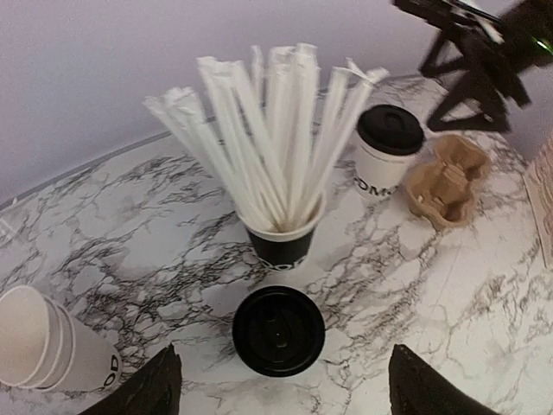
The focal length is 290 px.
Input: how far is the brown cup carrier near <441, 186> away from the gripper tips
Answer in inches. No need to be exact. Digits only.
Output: 16
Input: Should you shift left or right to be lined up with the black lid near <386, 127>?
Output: right
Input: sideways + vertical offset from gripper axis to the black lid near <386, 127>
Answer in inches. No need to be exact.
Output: right 5 / up 2
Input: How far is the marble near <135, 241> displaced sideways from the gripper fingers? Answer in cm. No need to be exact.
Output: left 21
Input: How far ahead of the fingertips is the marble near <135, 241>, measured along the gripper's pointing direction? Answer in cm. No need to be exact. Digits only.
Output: 26
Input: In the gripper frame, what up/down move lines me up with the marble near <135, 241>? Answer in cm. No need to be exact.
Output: down 11
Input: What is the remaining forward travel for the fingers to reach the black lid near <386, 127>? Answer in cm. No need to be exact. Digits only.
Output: 27
